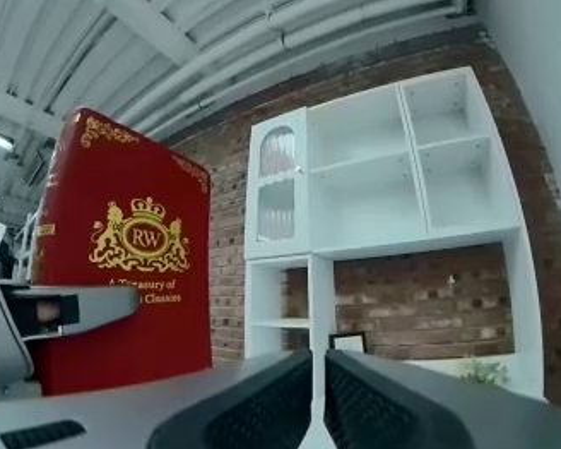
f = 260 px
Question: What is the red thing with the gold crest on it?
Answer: It is a hardcover book.

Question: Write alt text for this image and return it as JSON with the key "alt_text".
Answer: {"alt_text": "A red book with a gold crest beside a white shelving unit on a brick wall, seen from a gripper's camera"}

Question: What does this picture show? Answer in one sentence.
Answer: A gripper's camera looks up at a red book with gold decoration, held by another gripper at the left, with a white shelving unit against a brick wall behind it.

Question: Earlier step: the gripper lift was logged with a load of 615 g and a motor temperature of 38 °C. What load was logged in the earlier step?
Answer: 615 g

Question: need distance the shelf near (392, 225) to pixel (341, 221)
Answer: Roughly 233 millimetres

